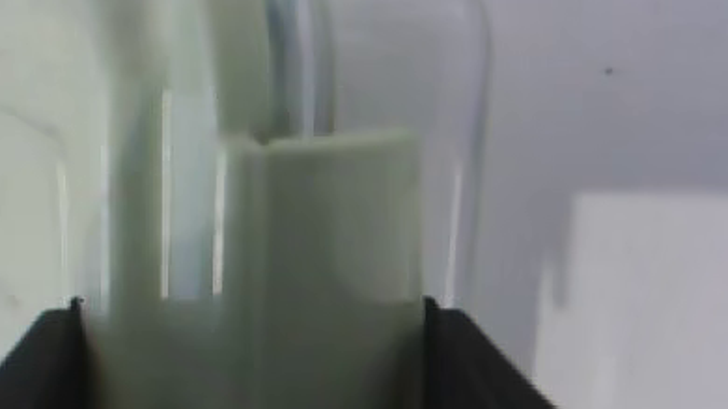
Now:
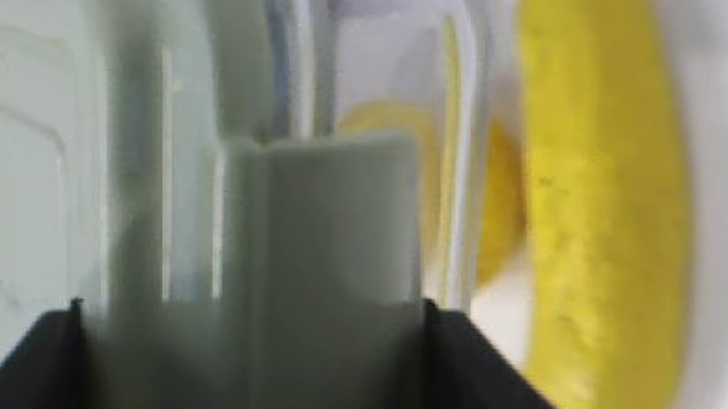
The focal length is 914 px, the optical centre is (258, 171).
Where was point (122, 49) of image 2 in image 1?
moved
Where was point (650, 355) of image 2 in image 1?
hidden
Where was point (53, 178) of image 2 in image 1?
moved
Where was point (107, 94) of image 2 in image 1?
moved
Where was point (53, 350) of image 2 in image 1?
on the gripper
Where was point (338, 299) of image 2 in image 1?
moved
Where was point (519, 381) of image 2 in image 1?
on the gripper
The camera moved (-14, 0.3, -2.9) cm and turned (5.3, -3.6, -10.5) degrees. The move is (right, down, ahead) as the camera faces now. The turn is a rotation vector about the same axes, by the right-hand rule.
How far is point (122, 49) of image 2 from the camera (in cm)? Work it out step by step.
Match in image 1: it moved, so can't triangulate
Depth by eye ~ 9.8 cm
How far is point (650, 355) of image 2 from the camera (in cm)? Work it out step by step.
Match in image 1: hidden, so can't triangulate
Depth by eye ~ 24.8 cm
